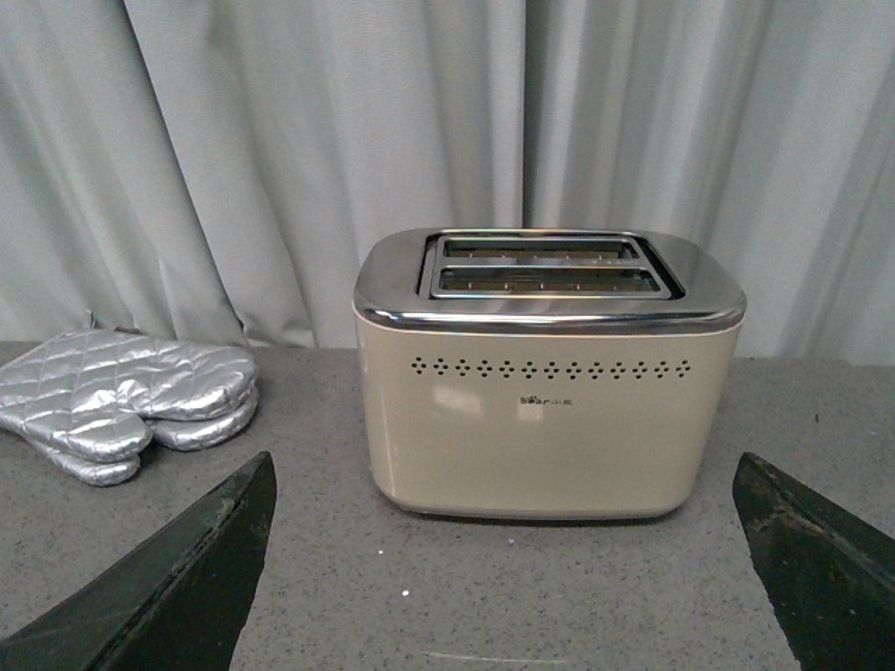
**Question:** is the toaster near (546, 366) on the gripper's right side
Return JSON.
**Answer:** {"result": true}

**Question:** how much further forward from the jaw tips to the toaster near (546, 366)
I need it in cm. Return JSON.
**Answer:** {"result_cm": 21}

